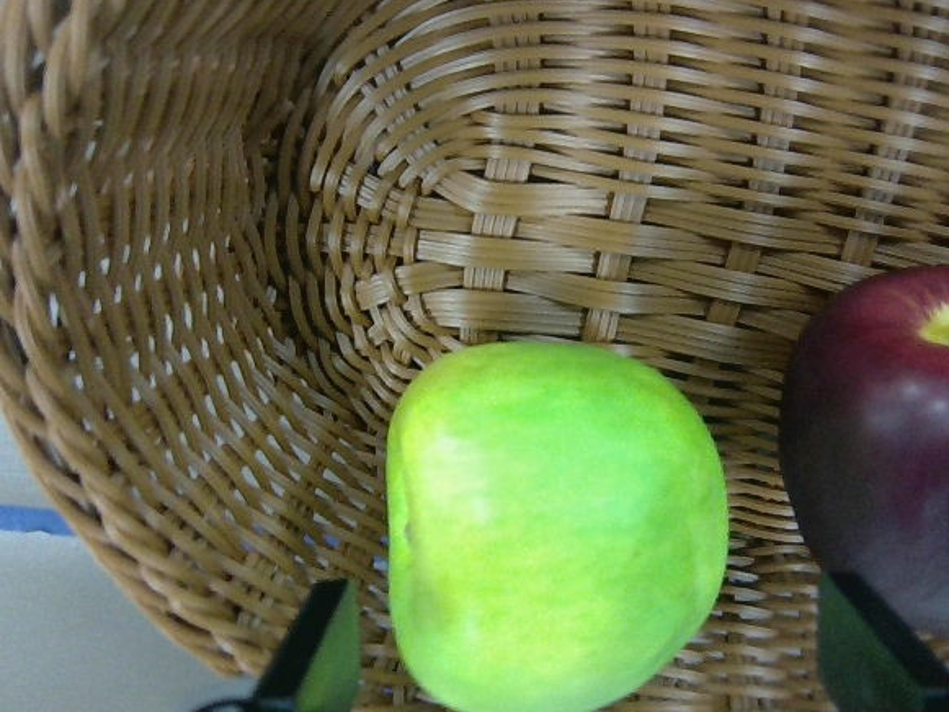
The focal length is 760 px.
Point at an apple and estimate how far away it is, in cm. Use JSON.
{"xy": [561, 520], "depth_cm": 15.3}
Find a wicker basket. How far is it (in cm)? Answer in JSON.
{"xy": [311, 160], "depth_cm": 19.2}
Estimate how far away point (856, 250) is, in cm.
20.9
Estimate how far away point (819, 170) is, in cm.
20.0
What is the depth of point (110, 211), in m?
0.15
